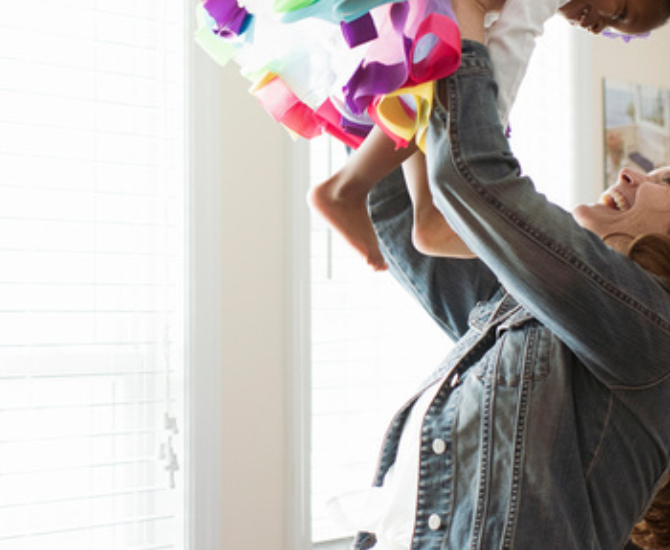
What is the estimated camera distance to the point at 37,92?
2.31m

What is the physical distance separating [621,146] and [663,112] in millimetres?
288

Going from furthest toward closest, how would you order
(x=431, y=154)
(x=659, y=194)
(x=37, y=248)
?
(x=37, y=248), (x=659, y=194), (x=431, y=154)

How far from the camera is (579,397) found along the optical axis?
1.39 meters

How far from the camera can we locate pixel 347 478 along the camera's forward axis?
293 centimetres

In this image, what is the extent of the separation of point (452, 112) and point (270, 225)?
1504mm

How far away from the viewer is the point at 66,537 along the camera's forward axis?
2348mm

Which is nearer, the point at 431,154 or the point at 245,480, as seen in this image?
the point at 431,154

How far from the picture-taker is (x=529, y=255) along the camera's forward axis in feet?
4.07

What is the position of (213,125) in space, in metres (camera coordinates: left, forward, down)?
(0.24, 2.55, -0.30)

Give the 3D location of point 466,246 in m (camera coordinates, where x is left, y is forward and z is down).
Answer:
(-0.14, 1.40, -0.03)

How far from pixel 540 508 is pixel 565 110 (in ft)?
7.99

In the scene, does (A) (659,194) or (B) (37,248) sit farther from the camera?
(B) (37,248)

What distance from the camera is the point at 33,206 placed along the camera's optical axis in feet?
7.52

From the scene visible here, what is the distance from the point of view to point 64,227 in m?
2.34

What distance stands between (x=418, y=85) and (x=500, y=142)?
11 centimetres

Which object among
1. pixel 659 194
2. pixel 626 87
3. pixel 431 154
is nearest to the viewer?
pixel 431 154

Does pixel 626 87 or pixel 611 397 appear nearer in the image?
pixel 611 397

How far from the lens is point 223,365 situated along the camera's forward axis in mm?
2597

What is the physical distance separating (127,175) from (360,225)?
103cm

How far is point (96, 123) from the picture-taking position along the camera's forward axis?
2399mm

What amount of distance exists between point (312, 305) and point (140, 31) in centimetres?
75

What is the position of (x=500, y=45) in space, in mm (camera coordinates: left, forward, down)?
(-164, 1274, -227)
